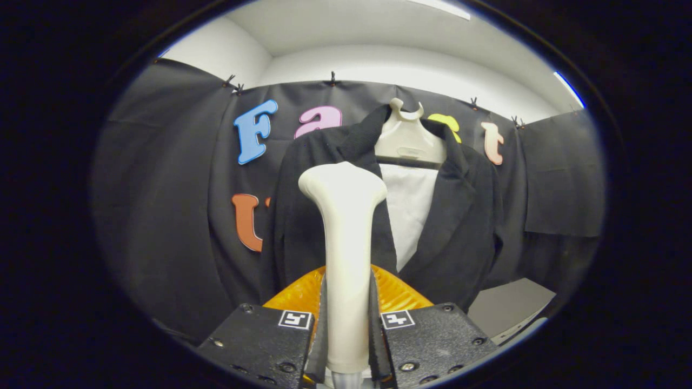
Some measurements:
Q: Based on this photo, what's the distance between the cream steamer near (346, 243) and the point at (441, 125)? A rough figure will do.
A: 281mm
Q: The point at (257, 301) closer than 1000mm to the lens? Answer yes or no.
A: Yes
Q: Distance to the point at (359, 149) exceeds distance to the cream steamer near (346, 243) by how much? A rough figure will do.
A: 105mm
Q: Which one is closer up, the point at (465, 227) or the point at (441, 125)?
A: The point at (465, 227)
